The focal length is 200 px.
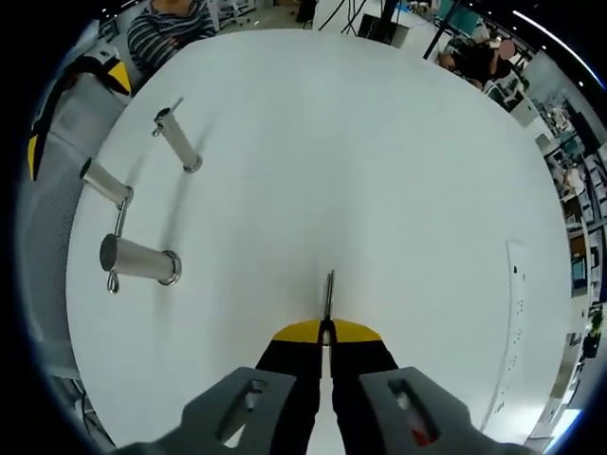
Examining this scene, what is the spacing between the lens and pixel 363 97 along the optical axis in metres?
0.19

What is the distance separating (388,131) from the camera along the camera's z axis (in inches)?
7.06

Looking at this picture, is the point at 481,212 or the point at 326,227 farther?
the point at 481,212

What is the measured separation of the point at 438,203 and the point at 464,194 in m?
0.05

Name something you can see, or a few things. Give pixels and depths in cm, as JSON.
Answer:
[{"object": "loose cotter pin", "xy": [328, 291], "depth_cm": 12.9}]

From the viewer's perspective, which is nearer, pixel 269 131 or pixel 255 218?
pixel 255 218

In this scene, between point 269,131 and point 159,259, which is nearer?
point 159,259

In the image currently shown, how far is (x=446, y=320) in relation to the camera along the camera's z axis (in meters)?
0.13

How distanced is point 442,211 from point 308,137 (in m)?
0.14

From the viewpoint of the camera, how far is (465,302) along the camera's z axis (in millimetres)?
140

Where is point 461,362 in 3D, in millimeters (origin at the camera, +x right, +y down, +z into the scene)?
(138, 125, 123)

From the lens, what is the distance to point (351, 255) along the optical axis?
0.14m

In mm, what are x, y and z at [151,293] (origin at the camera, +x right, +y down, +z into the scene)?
(-127, 47, 111)

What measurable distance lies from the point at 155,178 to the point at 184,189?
4.2 cm

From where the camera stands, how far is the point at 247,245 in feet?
0.43

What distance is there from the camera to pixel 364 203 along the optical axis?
151 mm

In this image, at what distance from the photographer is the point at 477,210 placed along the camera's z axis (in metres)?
0.17

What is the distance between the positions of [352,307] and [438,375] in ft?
0.37
